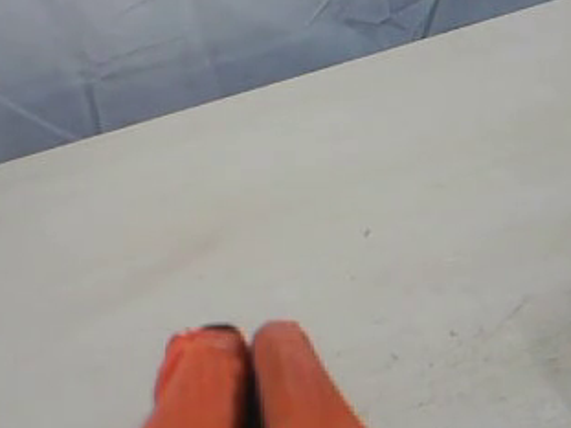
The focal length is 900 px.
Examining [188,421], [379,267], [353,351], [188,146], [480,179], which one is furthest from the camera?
[188,146]

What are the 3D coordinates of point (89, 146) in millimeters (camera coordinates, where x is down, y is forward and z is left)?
(-51, 678, 149)

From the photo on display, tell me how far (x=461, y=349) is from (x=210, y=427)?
0.328 m

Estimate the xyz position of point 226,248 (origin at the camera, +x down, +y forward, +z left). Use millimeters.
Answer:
(20, 516, 34)

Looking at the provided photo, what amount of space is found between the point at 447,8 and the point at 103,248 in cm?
37.0

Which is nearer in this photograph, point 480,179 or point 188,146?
point 480,179

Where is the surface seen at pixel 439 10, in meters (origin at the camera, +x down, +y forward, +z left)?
(-0.169, 0.749, -0.128)

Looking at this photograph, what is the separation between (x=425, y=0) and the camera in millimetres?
743

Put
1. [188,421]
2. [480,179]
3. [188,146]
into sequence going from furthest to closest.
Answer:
1. [188,146]
2. [480,179]
3. [188,421]

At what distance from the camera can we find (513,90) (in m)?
0.590

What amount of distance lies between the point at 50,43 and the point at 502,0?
0.374 meters

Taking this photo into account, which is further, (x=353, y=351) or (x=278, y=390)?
(x=353, y=351)

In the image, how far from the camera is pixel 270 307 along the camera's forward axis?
18.19 inches

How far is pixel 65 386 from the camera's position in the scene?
44.8 cm

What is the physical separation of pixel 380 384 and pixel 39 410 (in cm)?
16.6

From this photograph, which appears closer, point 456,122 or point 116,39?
point 456,122

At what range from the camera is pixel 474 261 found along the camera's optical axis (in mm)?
454

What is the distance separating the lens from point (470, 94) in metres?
0.599

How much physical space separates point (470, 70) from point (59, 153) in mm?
310

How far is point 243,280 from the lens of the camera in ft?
1.598

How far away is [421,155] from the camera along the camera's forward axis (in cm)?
55.0

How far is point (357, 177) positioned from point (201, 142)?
0.461 ft

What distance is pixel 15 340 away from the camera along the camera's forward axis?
0.491 m
